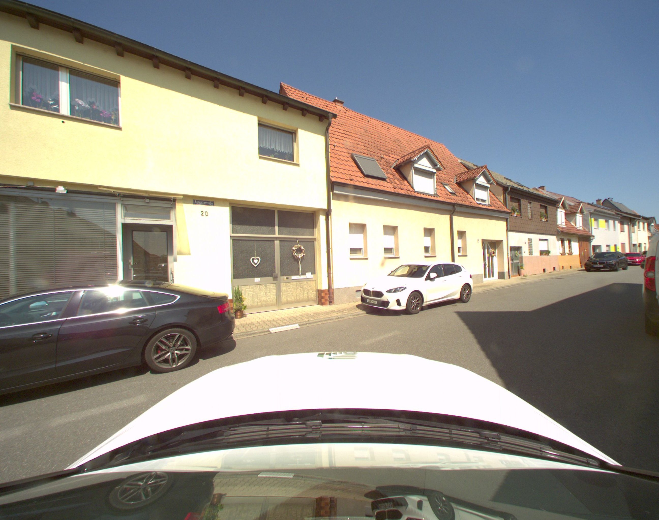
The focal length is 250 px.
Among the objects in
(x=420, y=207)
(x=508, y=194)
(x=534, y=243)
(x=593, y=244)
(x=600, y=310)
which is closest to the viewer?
(x=600, y=310)

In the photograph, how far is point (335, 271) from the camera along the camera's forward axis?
8760 mm

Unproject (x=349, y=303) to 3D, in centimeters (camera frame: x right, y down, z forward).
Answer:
(57, 160, 881)

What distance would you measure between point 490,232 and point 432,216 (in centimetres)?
554

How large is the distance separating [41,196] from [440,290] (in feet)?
33.0

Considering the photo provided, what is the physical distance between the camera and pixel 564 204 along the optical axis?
76.3 ft

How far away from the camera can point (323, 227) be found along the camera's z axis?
863 centimetres

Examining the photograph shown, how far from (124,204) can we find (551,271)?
87.9 feet

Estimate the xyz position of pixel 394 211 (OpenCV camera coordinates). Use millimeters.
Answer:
(2580, -1990, 10452)

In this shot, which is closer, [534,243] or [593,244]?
[534,243]

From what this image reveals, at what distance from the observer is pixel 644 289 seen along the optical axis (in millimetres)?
4246

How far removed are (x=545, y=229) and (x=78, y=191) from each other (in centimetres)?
2640

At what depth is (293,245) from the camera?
27.2ft

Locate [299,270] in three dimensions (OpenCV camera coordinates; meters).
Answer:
(-1.17, 0.38, 8.36)

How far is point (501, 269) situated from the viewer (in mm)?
15711

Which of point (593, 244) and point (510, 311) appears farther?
point (593, 244)

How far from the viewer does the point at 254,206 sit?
7.62 meters

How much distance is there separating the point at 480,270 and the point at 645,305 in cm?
1015

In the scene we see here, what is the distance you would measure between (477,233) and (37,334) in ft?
52.9

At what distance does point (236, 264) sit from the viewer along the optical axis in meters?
7.31

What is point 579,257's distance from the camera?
24224 mm

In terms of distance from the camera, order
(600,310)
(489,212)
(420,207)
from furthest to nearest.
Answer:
(489,212)
(420,207)
(600,310)

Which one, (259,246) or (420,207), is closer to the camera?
(259,246)
